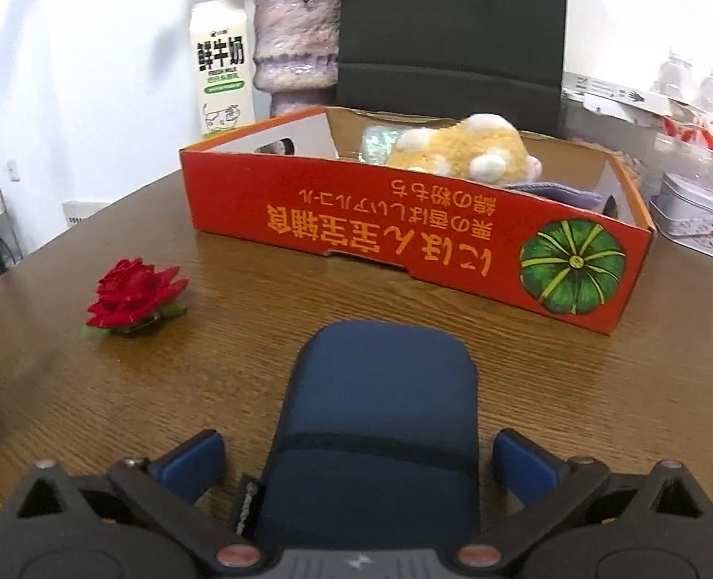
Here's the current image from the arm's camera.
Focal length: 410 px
Please identify which of the surface at [434, 273] and the surface at [129, 226] is nearest the camera.
The surface at [434, 273]
Please identify which of the surface at [195, 79] and the surface at [687, 316] is nearest the camera.
The surface at [687, 316]
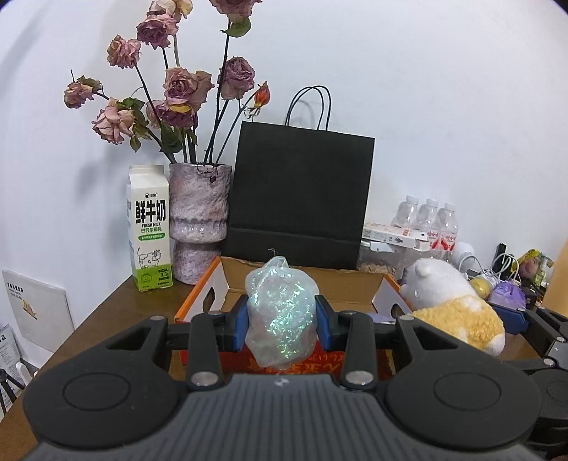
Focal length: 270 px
Please identify which of the surface at [248, 261] and the surface at [460, 147] is nearest the camera.
The surface at [248, 261]
Please identify which of the surface at [59, 194] and the surface at [343, 162] is nearest the camera.
The surface at [343, 162]
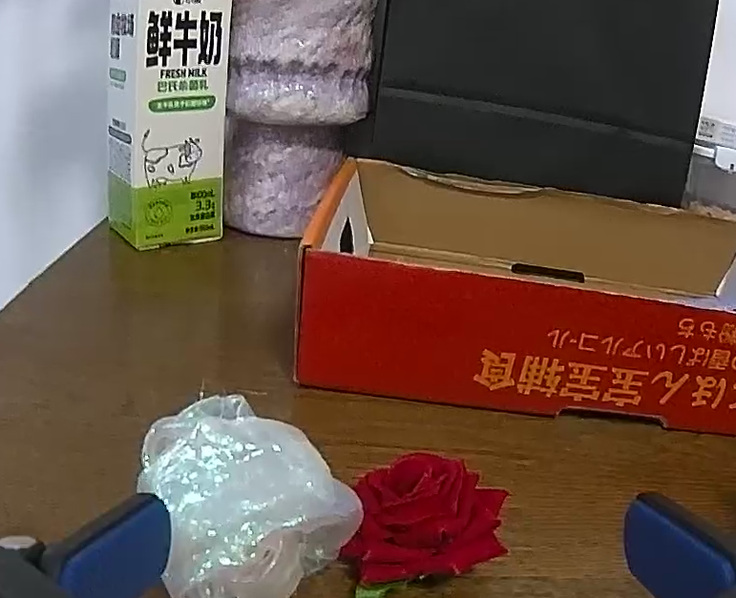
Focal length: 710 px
Please identify which of the surface at [60, 142] and the surface at [370, 226] is nearest the camera.
The surface at [370, 226]
Please identify which of the surface at [461, 574] and the surface at [234, 154] is nearest the camera.
The surface at [461, 574]
